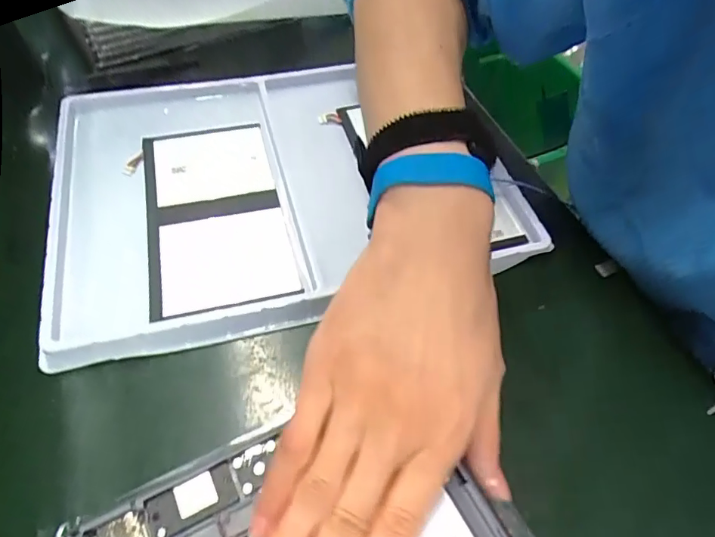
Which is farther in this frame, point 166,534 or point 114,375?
point 114,375

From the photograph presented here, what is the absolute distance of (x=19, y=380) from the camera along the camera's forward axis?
27.2 cm

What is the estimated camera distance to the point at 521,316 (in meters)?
0.349

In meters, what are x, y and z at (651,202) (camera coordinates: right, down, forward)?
(0.168, -0.038, 0.285)

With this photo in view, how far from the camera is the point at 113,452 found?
25.5 cm

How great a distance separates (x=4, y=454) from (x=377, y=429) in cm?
18.8

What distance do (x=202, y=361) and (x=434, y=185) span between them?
0.542ft

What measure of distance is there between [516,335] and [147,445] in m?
0.243

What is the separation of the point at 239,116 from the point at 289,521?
1.024 feet

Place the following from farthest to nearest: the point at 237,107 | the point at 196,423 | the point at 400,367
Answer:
the point at 237,107, the point at 196,423, the point at 400,367

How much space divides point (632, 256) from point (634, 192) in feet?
0.137

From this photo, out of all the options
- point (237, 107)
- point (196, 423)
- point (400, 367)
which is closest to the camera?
point (400, 367)

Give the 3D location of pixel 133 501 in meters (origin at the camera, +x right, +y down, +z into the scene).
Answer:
(-0.096, 0.100, 0.215)

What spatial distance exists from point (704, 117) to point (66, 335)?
1.153 feet

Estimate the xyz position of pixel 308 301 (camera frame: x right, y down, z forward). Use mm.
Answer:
(-29, 20, 298)

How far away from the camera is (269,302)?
0.974 ft

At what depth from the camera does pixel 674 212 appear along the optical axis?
0.902ft

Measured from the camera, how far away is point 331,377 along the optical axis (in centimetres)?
21.6

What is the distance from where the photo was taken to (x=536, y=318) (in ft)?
1.138

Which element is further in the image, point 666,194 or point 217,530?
point 666,194

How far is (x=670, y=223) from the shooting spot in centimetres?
27.9

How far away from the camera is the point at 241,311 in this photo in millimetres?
293

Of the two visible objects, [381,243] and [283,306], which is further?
[283,306]
